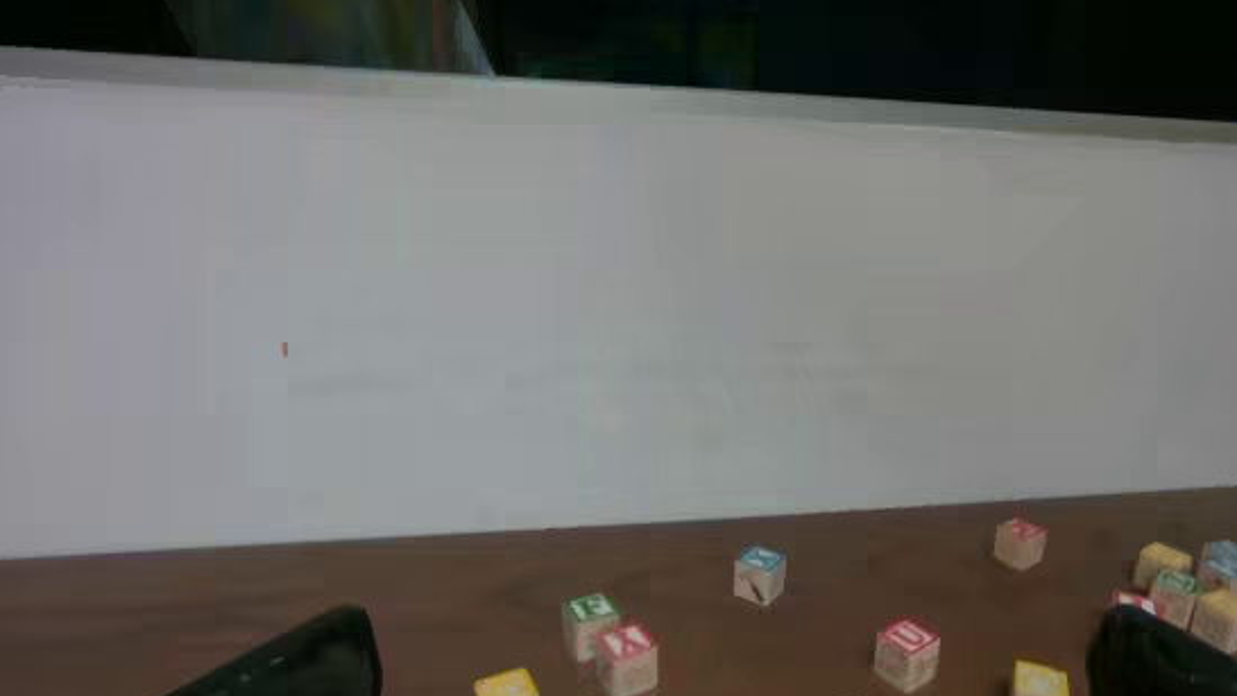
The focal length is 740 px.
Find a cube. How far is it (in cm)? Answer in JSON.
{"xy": [907, 644], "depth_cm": 47.3}
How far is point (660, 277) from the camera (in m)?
0.618
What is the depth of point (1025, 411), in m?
0.729
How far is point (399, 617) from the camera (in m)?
0.525
